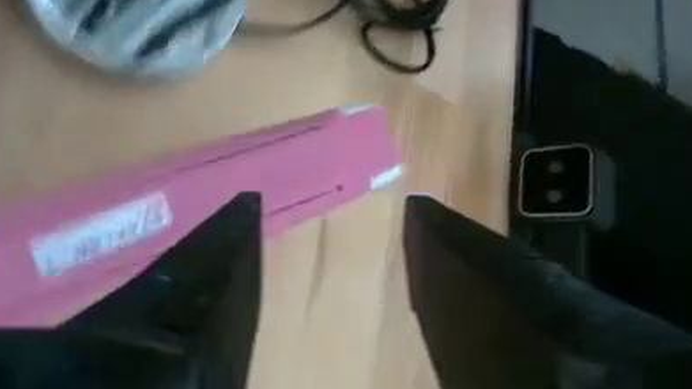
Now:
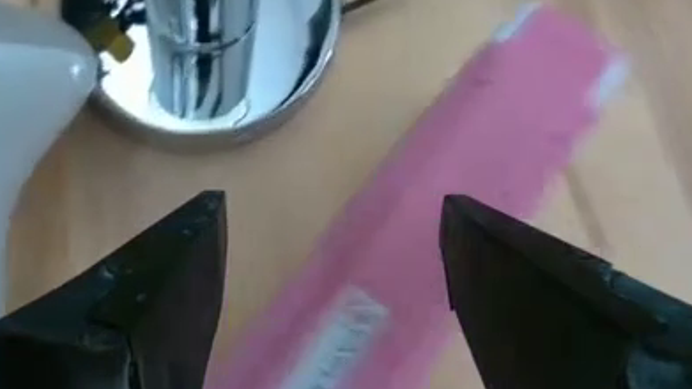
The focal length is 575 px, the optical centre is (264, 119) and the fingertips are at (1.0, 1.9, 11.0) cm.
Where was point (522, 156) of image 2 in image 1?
[314, 183]
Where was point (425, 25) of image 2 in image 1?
[287, 73]
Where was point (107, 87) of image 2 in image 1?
out of view
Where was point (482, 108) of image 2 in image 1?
[308, 143]
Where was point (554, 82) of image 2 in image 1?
[356, 151]
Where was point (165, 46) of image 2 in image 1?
out of view
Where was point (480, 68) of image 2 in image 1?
[322, 120]
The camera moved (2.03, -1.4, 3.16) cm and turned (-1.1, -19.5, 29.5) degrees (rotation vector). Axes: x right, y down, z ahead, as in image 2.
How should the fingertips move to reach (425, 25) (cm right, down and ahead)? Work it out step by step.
Same point in image 1: (287, 73)
Lens distortion: small
With the camera's turn undone = (287, 73) rotated by (1.1, 19.5, -29.5) degrees = (453, 1)
Shift in x = 453 - 425 = 28 px
Pixels from centre = 453 - 264 = 189 px
Depth = (focal length * move right - pixels from centre * move ahead) / shift = (575 * 2.03 - 189 * 3.16) / 28 = (1167.25 - 597.24) / 28 = 570.01 / 28 = 20.4 cm
Right of the camera = (x - centre x) * depth / focal length = (425 - 264) * 20.4 / 575 = 5.7 cm
Down from the camera = (y - centre y) * depth / focal length = (25 - 119) * 20.4 / 575 = -3.3 cm
Offset = (right, down, depth) - fingertips = (5.7, -3.3, 20.4) - (1.0, 1.9, 11.0) = (4.7, -5.2, 9.4) cm
Is that point where the fingertips would close? no
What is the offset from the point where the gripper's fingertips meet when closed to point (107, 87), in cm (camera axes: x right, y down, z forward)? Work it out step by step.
Same point in image 1: out of view, so can't triangulate
Depth by eye: about 17.3 cm
Right of the camera = (x - centre x) * depth / focal length = (107 - 264) * 17.3 / 575 = -4.7 cm
Down from the camera = (y - centre y) * depth / focal length = (87 - 119) * 17.3 / 575 = -1.0 cm
Offset = (right, down, depth) - fingertips = (-4.7, -1.0, 17.3) - (1.0, 1.9, 11.0) = (-5.7, -2.9, 6.3) cm
Is that point where the fingertips would close? no
